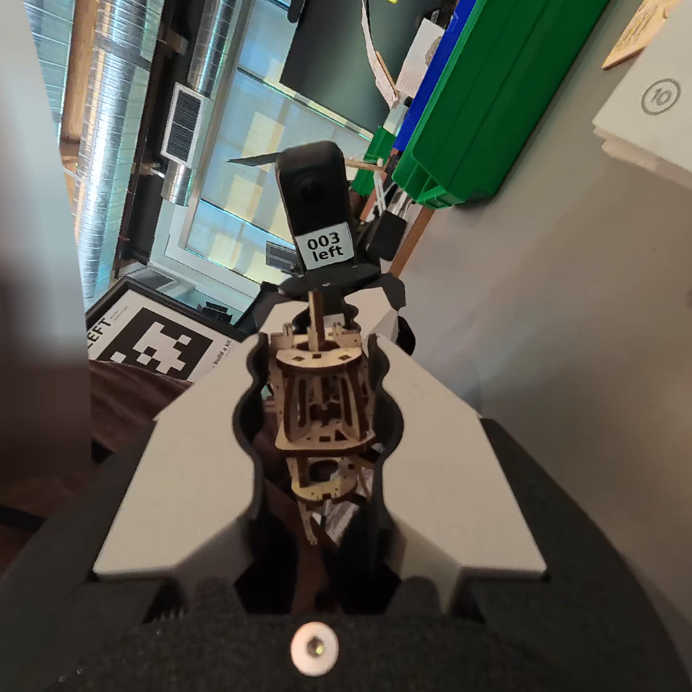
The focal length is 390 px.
measured distance pixel column 590, row 337 to pixel column 296, row 68 (cm): 407.2
pixel column 583, row 583 distance from viewpoint (cm): 6.0
range to pixel column 590, row 337 (cm): 19.5
